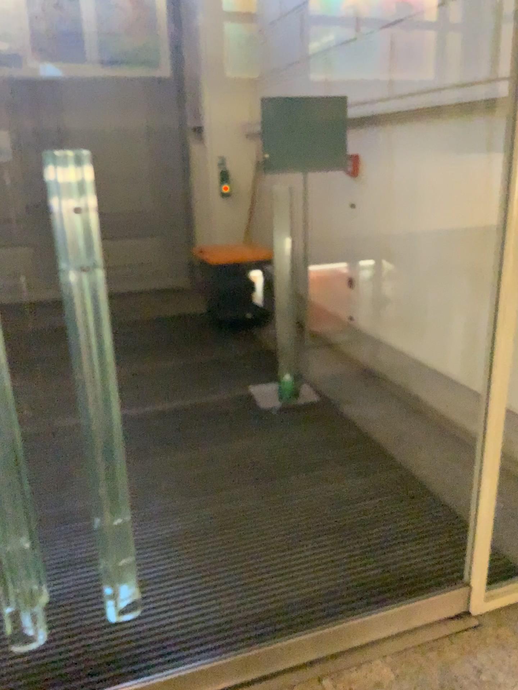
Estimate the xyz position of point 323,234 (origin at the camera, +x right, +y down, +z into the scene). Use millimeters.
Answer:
(516, -807, 4562)

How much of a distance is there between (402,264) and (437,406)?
2.97ft

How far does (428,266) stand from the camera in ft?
11.0

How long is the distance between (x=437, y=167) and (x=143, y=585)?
8.31ft

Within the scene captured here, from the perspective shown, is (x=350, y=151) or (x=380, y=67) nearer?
(x=380, y=67)

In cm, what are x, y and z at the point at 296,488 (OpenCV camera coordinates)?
(19, 72, 280)

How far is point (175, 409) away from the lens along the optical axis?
3.68 metres

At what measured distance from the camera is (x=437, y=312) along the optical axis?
3342 mm

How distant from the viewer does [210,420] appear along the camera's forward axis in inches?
139

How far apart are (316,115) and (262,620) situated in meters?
2.60

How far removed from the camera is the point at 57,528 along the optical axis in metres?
2.36

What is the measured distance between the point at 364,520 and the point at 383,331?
5.71 ft

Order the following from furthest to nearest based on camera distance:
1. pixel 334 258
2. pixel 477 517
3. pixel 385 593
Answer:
pixel 334 258 → pixel 385 593 → pixel 477 517

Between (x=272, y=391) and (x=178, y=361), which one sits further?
(x=178, y=361)

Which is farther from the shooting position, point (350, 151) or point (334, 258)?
point (334, 258)

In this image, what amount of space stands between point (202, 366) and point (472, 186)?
2.35 meters

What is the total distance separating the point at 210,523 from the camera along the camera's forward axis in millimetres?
2537

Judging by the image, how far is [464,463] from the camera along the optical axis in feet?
9.72

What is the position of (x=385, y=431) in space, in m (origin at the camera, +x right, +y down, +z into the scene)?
(0.73, 0.54, 3.33)

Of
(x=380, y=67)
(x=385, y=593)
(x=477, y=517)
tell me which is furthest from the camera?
(x=380, y=67)

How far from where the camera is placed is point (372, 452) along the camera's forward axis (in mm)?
3105

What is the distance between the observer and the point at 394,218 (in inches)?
144

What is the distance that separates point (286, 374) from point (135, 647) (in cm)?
240
